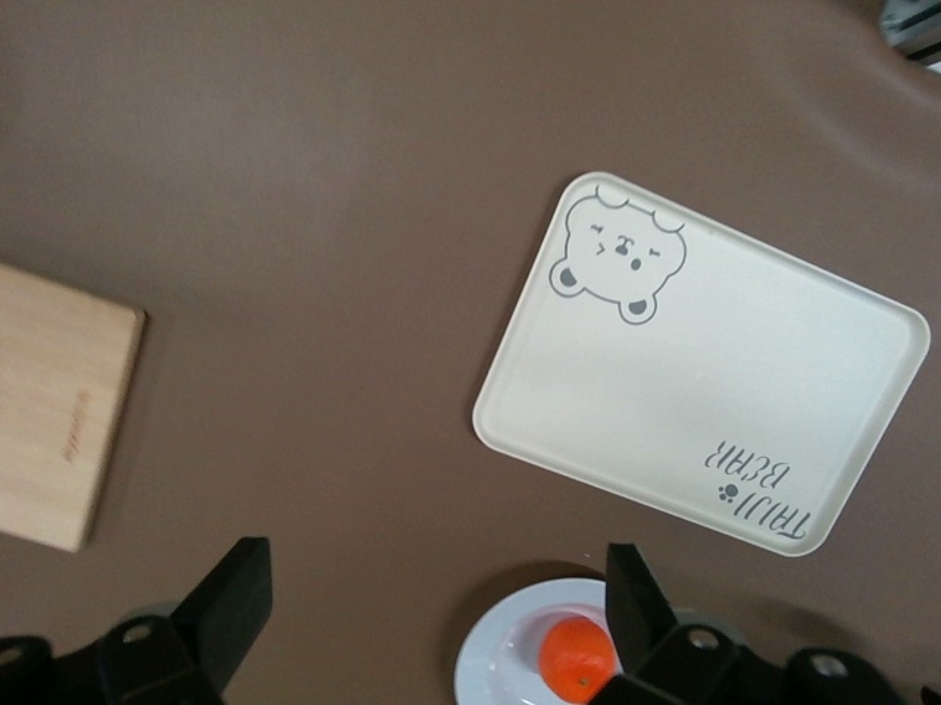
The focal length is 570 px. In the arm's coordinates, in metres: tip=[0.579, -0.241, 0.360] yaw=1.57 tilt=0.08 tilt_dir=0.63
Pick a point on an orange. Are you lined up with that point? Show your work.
Orange: pixel (577, 654)
Spot straight below the gripper: (445, 366)
Error right in the picture ≈ 0.114 m
Error up in the picture ≈ -0.264 m
Picture right, in the arm's axes = (cos(yaw), sin(yaw)) = (cos(1.57), sin(1.57)) = (0.001, 1.000)
Picture up, in the arm's axes = (-sin(yaw), cos(yaw)) = (-1.000, 0.001)
Move = error right × picture right + error up × picture up = 0.114 × (0.001, 1.000) + (-0.264) × (-1.000, 0.001) = (0.264, 0.114) m
Goal = tip + move = (0.579, -0.241) + (0.264, 0.114) = (0.843, -0.127) m
Distance to move = √(0.264² + 0.114²) = 0.288 m
Lined up (within 0.02 m)? 0.288 ≥ 0.02, so no
